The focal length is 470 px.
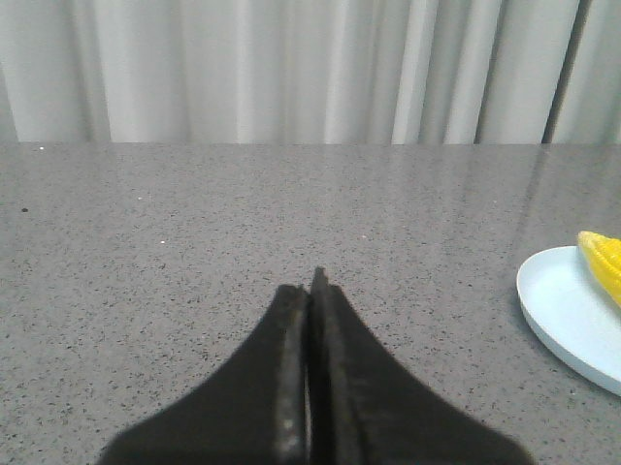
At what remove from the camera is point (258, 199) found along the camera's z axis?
0.55m

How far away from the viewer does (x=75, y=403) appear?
0.967ft

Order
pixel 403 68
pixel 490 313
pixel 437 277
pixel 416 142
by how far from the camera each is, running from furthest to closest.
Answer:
pixel 416 142 → pixel 403 68 → pixel 437 277 → pixel 490 313

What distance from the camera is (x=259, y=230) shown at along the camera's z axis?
0.49 meters

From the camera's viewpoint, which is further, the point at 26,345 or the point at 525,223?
the point at 525,223

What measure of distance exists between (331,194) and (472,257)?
0.601 ft

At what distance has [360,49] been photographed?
0.67 metres

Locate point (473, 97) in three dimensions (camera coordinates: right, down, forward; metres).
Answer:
(0.246, -0.172, 0.722)

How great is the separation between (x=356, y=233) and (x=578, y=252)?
0.20 metres

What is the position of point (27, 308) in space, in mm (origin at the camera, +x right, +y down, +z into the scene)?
(-219, 75, 370)

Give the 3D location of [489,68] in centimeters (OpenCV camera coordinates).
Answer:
(26.9, -21.6, 72.2)

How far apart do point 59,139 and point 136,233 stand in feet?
1.01

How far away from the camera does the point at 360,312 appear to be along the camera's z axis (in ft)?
1.24

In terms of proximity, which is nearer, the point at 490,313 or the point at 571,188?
the point at 490,313

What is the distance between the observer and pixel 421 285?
41.4 cm

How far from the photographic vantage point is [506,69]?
0.73 metres

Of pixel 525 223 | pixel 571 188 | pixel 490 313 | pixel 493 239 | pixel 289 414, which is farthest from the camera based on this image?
pixel 571 188

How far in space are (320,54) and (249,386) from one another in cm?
65.0

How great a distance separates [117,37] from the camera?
0.62m

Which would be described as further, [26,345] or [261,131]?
[261,131]

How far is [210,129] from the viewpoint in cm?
70.7

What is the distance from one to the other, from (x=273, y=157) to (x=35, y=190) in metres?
0.29

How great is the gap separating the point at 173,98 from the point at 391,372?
0.66m
